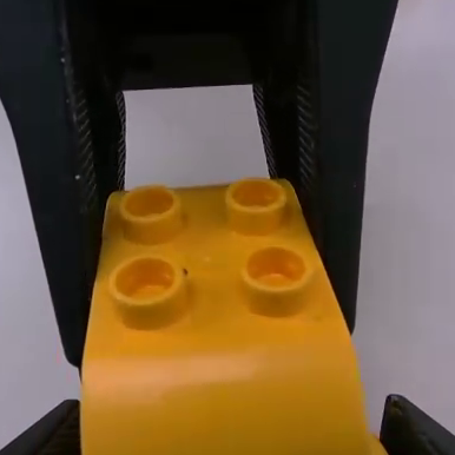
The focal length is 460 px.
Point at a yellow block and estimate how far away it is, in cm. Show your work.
Location: (224, 409)
Endpoints: (84, 355), (355, 355)
Apparent size = 355 − 84 = 271 px
Actual size ≈ 3.5 cm
Distance = focal length × actual size / apparent size = 460 × 3.5 / 271 = 5.9 cm
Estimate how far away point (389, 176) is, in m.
0.183
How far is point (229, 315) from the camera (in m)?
0.064
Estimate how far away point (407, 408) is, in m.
0.084
